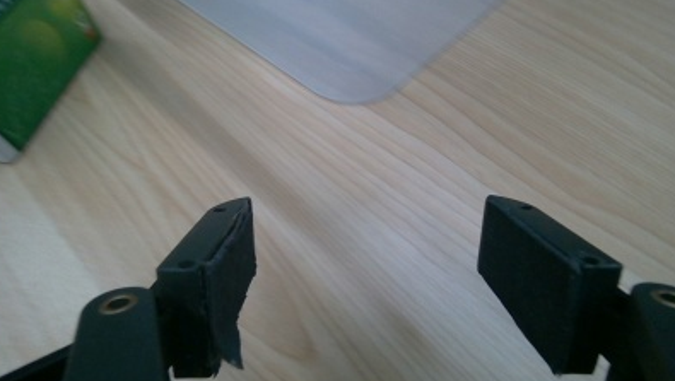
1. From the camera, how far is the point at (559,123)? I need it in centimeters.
Looks like 18.1 centimeters.
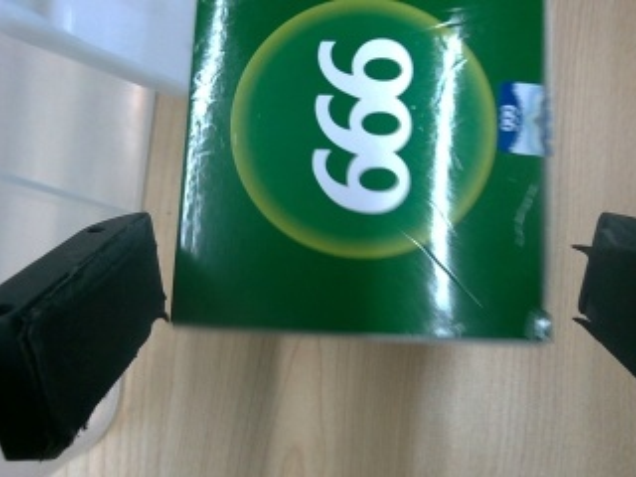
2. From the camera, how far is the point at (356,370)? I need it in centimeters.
Looks like 15.8 centimeters.
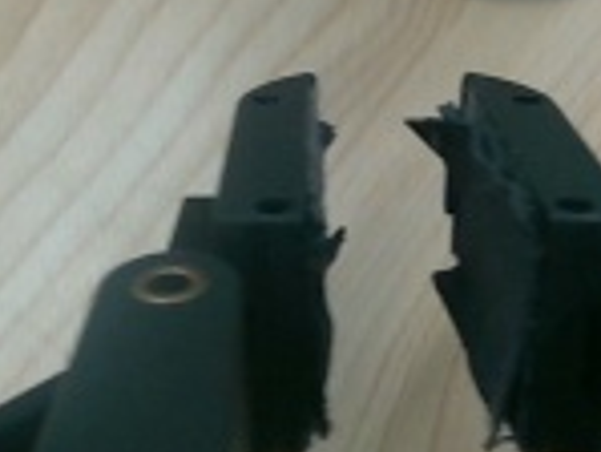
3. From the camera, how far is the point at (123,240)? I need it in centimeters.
Looks like 15.1 centimeters.
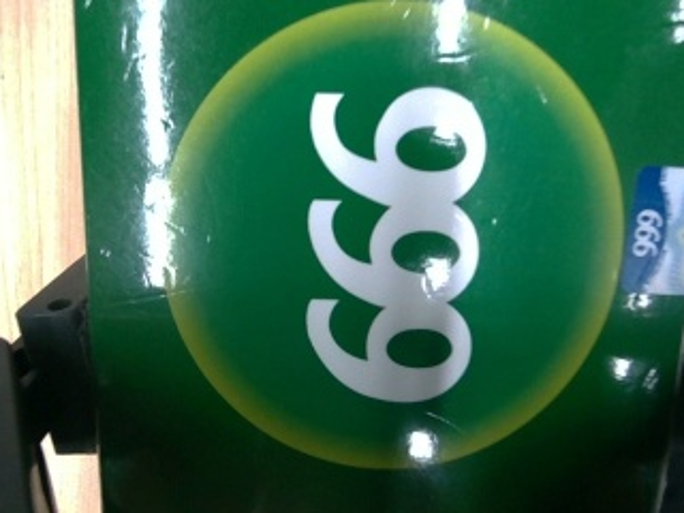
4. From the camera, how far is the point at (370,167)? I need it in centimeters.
Looks like 6.6 centimeters.
